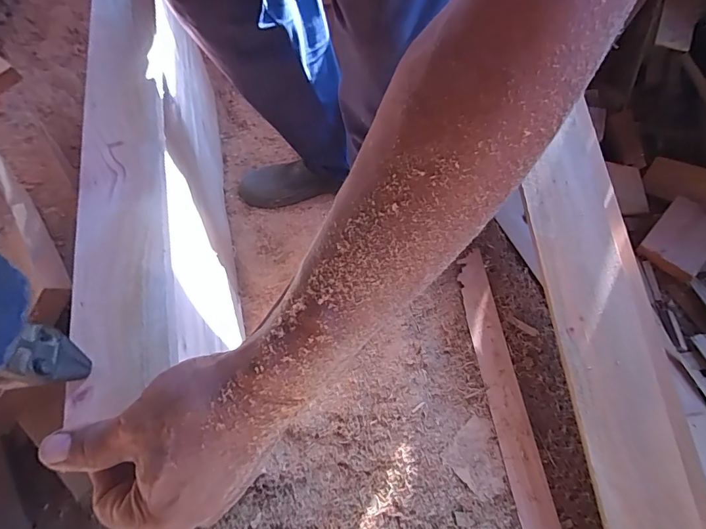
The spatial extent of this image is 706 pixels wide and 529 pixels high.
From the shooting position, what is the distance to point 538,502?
2.008 ft

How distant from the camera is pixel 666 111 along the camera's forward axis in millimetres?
928

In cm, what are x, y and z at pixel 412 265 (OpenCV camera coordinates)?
(2.6, 0.0, 17.4)

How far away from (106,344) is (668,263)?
939 mm

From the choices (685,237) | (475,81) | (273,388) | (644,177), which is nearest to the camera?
(475,81)

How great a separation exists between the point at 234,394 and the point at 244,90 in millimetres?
596

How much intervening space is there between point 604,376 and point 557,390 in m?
0.15

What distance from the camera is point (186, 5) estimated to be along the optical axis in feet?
1.80

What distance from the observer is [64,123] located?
0.94 meters

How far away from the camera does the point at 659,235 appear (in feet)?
2.66

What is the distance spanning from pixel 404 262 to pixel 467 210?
0.111 feet

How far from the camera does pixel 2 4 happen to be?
1.03m

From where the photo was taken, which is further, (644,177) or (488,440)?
(644,177)

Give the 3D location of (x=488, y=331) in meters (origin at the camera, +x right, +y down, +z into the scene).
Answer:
(0.246, 0.120, 0.722)

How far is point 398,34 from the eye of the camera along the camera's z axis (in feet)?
1.20

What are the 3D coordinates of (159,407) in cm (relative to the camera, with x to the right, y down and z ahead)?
(-8.8, 6.6, 19.9)

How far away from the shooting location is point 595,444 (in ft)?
1.78

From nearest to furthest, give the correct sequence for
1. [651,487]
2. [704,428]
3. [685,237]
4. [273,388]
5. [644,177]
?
[273,388], [651,487], [704,428], [685,237], [644,177]

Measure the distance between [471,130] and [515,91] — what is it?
1.9 cm

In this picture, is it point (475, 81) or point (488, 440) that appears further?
point (488, 440)

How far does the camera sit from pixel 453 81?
0.15 meters

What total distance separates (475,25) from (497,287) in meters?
0.67

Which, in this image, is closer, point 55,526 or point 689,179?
point 55,526
